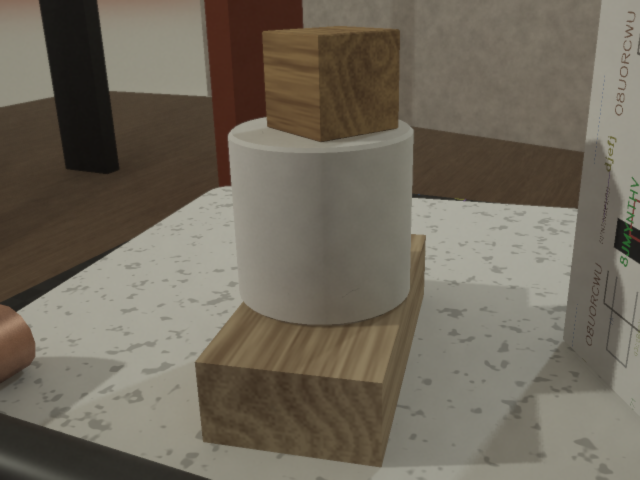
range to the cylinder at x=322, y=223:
21 cm
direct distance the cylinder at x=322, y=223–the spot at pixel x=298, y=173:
2 cm
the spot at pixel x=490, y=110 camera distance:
372 cm
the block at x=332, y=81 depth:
21 cm
